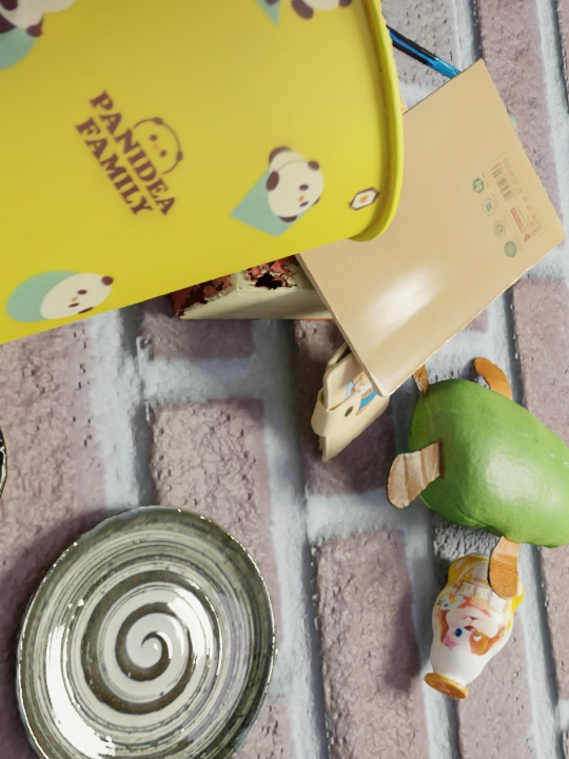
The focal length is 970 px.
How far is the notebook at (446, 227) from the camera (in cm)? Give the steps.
Edge pixels: (331, 313), (521, 142)
Real size: about 17.4 cm
Apparent size = sqrt((521 - 331)^2 + (313 - 142)^2) = 256 px
Depth = focal length * real size / apparent size = 970 * 17.4 / 256 = 65.9 cm
